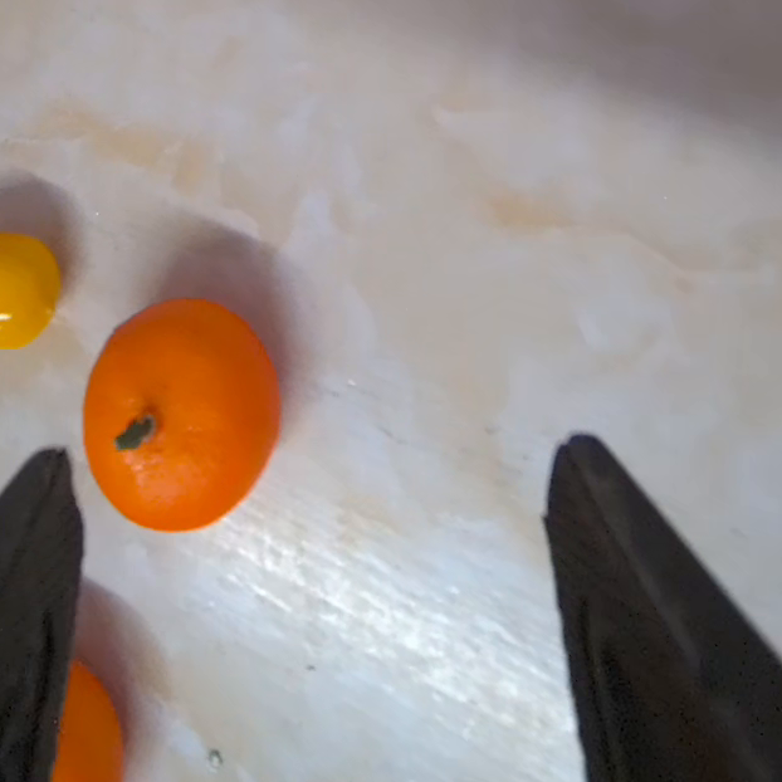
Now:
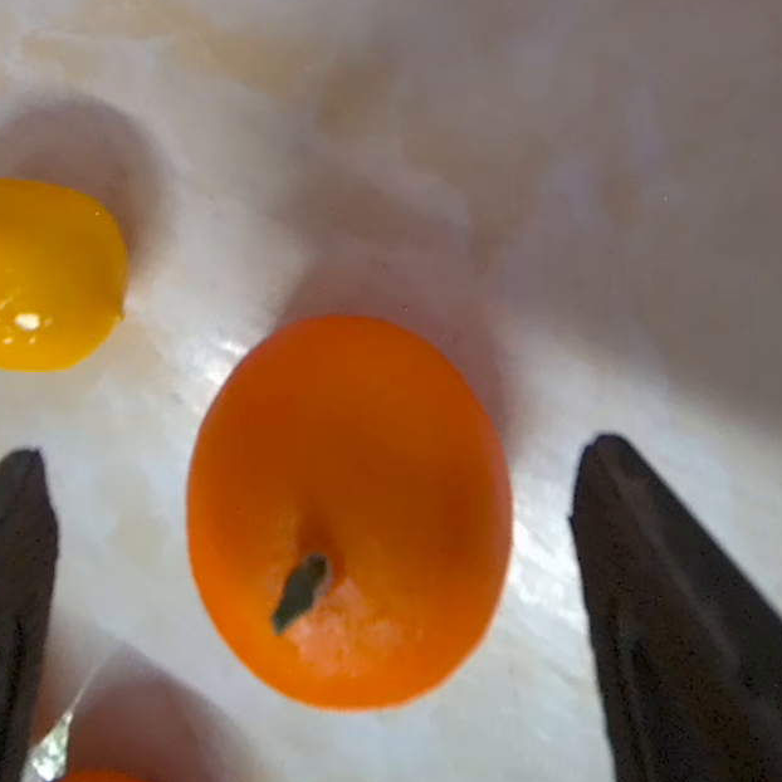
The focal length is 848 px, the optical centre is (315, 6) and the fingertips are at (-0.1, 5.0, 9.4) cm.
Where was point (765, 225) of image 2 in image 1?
[417, 224]
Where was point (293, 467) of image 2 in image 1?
[139, 371]
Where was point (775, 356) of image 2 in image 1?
[428, 304]
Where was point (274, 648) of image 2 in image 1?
[126, 483]
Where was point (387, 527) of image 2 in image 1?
[192, 403]
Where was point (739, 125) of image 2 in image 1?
[399, 164]
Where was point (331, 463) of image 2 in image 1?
[162, 368]
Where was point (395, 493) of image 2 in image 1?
[198, 384]
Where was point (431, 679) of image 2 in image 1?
[222, 508]
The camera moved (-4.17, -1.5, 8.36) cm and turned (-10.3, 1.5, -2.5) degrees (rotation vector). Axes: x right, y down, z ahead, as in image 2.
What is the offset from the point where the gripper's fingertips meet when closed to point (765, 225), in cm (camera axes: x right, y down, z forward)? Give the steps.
In image 1: (417, 224)
Lens distortion: small
With the camera's turn undone = (417, 224) rotated by (10.3, -1.5, 2.5) degrees = (386, 70)
Disparity in x = 386 - 765 = -379 px
Pixels from centre = 386 - 315 = 71 px
Depth = (focal length · move right - pixels from centre · move ahead) / disparity = (848 · (-4.17) - 71 · 8.36) / (-379) = (-3536.16 - 593.56) / (-379) = -4129.72 / (-379) = 10.9 cm
Right of the camera ≈ 5.8 cm
Down from the camera ≈ 2.6 cm
Offset = (right, down, depth) - fingertips = (5.8, 2.6, 10.9) - (-0.1, 5.0, 9.4) = (5.9, -2.4, 1.5) cm
If I closed now, would that point be between the fingertips? no
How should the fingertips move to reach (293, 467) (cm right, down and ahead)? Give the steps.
In image 1: (139, 371)
Lens distortion: small
With the camera's turn undone = (139, 371) rotated by (10.3, -1.5, 2.5) degrees = (115, 195)
Disparity in y = 195 - 467 = -272 px
Pixels from centre = 195 - 6 = 189 px
Depth = (focal length · move down - pixels from centre · move ahead) / disparity = (848 · (-1.5) - 189 · 8.36) / (-272) = (-1272 - 1580.04) / (-272) = -2852.04 / (-272) = 10.5 cm
Right of the camera ≈ -0.3 cm
Down from the camera ≈ 5.4 cm
Offset = (right, down, depth) - fingertips = (-0.3, 5.4, 10.5) - (-0.1, 5.0, 9.4) = (-0.2, 0.4, 1.1) cm
If I closed now, would that point be between the fingertips? maybe
